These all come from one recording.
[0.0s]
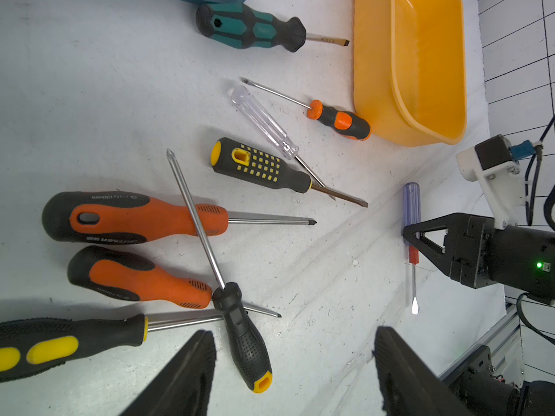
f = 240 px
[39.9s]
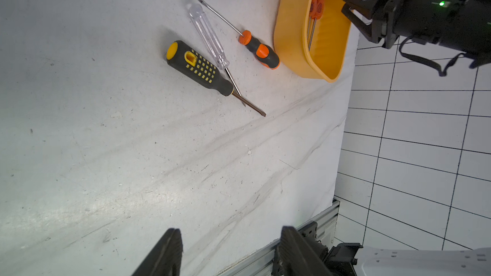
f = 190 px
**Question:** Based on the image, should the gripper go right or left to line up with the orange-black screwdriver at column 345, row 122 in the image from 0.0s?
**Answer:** right

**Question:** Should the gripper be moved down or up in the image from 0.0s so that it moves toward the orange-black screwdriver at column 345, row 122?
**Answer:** up

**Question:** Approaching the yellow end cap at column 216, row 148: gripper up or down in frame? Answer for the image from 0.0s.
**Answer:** up

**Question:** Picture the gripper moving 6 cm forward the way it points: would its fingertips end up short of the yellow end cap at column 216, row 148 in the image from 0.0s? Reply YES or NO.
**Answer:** YES

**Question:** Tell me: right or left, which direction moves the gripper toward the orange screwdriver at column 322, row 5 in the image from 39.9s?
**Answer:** right

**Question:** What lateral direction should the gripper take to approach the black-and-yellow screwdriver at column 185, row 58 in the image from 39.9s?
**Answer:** left

